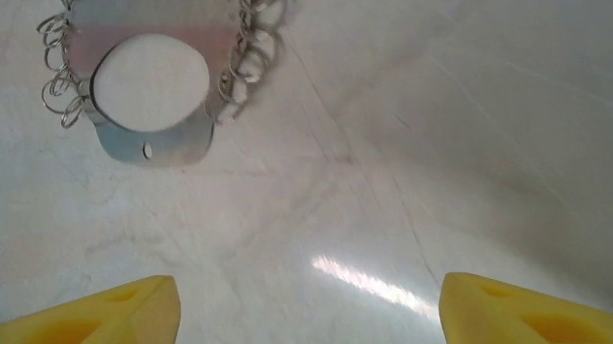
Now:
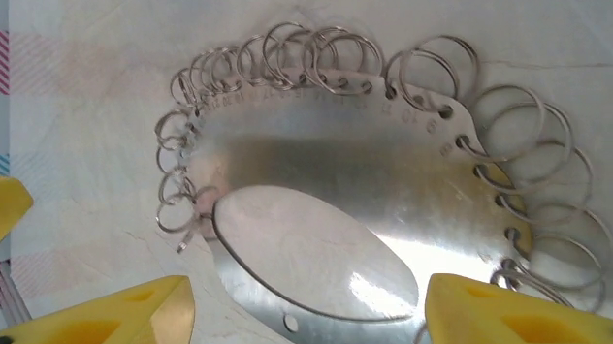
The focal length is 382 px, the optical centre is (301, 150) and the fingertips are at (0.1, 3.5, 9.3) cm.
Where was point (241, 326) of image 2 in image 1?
[119, 178]
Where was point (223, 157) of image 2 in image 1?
[90, 36]
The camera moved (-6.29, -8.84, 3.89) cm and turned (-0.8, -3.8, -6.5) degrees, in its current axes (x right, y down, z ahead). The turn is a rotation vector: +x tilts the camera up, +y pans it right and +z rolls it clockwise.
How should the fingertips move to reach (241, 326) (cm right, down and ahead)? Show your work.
Match in image 1: (119, 178)
Lens distortion: small
Without the rotation = (119, 178) rotated by (0.8, 3.8, 6.5) degrees = (148, 153)
Disparity in y = 153 - 326 = -173 px
Pixels from centre = 153 - 150 = 3 px
Depth = (focal length · move down - pixels from centre · move ahead) / disparity = (382 · (-8.84) - 3 · 3.89) / (-173) = (-3376.88 - 11.67) / (-173) = -3388.55 / (-173) = 19.6 cm
Right of the camera = (x - centre x) · depth / focal length = (241 - 301) · 19.6 / 382 = -3.1 cm
Down from the camera = (y - centre y) · depth / focal length = (326 - 150) · 19.6 / 382 = 9.0 cm
From the fingertips = (right, down, depth) - fingertips = (-3.1, 9.0, 19.6) - (0.1, 3.5, 9.3) = (-3.2, 5.5, 10.3) cm
Would closing now pinch that exact spot? no
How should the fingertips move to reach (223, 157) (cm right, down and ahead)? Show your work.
Match in image 1: (90, 36)
Lens distortion: small
Without the rotation = (90, 36) rotated by (0.8, 3.8, 6.5) degrees = (135, 13)
Disparity in y = 13 - 157 = -144 px
Pixels from centre = 13 - 150 = -137 px
Depth = (focal length · move down - pixels from centre · move ahead) / disparity = (382 · (-8.84) - (-137) · 3.89) / (-144) = (-3376.88 - (-532.93)) / (-144) = -2843.95 / (-144) = 19.7 cm
Right of the camera = (x - centre x) · depth / focal length = (223 - 301) · 19.7 / 382 = -4.0 cm
Down from the camera = (y - centre y) · depth / focal length = (157 - 150) · 19.7 / 382 = 0.4 cm
From the fingertips = (right, down, depth) - fingertips = (-4.0, 0.4, 19.7) - (0.1, 3.5, 9.3) = (-4.1, -3.1, 10.4) cm
Would closing now pinch that exact spot? no
